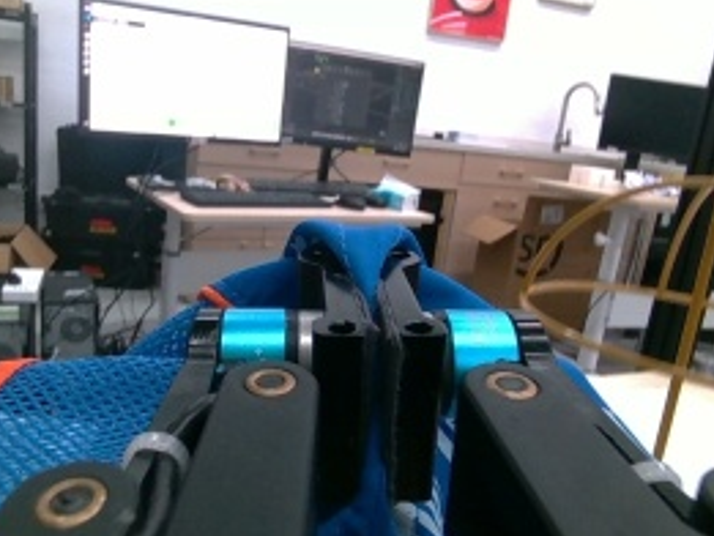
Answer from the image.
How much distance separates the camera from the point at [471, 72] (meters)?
It's about 3.534 meters away.
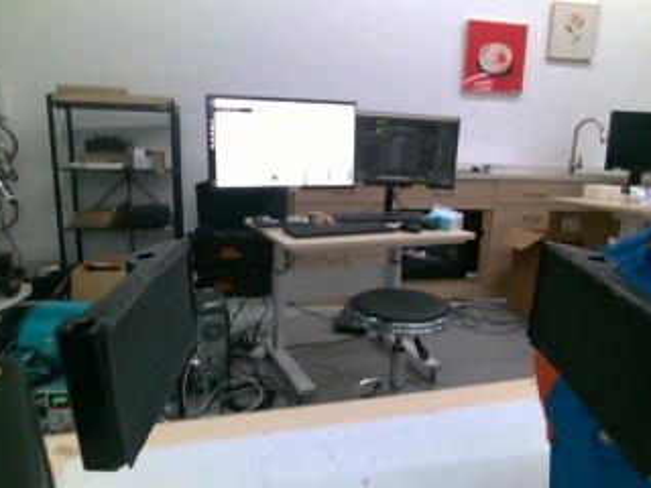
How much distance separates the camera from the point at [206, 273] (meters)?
It's about 2.840 meters away.
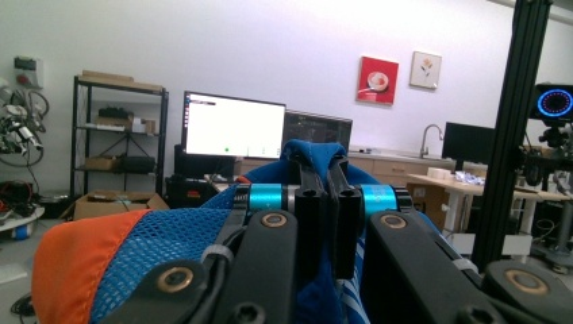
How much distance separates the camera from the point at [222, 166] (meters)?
It's about 1.861 meters away.
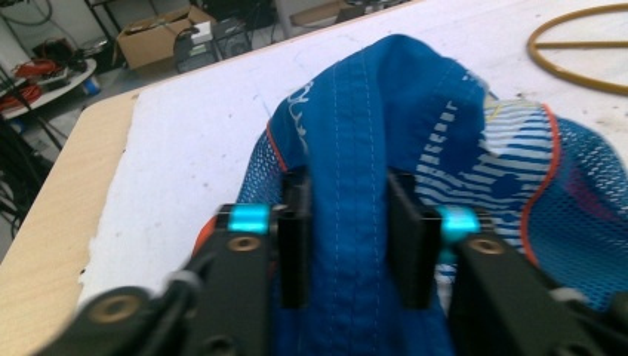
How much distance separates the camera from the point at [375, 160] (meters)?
It's about 0.095 meters away.
